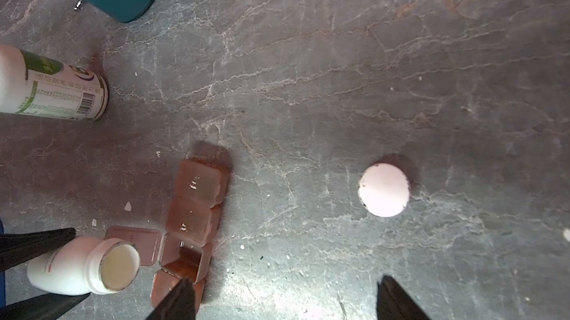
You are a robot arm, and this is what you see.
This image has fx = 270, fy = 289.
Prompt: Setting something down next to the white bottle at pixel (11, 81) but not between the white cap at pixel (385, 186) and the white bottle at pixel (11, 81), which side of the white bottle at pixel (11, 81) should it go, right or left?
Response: Left

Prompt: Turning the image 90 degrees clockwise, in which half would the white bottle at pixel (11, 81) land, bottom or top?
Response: Top

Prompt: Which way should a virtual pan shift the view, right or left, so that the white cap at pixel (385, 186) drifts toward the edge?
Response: Left

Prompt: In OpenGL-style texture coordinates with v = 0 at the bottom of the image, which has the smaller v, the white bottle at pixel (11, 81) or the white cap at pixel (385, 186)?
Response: The white cap

